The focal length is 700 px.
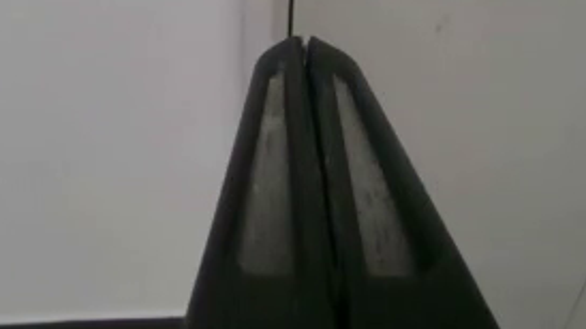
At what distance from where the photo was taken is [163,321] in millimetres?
1068

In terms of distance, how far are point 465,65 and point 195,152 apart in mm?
477

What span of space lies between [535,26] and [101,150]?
1.857ft

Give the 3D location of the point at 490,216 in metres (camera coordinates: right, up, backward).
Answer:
(0.154, -0.040, -0.568)

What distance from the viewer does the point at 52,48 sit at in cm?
74.9

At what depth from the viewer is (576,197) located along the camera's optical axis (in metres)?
0.57

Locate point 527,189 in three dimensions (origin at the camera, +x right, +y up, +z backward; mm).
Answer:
(178, -17, -552)

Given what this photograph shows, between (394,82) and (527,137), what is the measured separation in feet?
0.40

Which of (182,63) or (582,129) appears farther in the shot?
(182,63)

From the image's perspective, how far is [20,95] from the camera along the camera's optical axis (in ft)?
2.57

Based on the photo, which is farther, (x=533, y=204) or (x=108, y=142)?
(x=108, y=142)

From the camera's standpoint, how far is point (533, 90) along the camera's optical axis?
0.48 meters

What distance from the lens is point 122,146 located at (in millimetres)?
848

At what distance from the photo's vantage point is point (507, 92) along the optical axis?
0.48 m

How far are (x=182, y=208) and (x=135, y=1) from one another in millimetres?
313

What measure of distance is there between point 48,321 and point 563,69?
849mm

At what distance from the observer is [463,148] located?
510mm

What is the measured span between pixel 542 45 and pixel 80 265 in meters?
0.74

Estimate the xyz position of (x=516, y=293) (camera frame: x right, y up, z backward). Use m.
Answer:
(0.197, -0.114, -0.650)

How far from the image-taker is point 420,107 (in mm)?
475
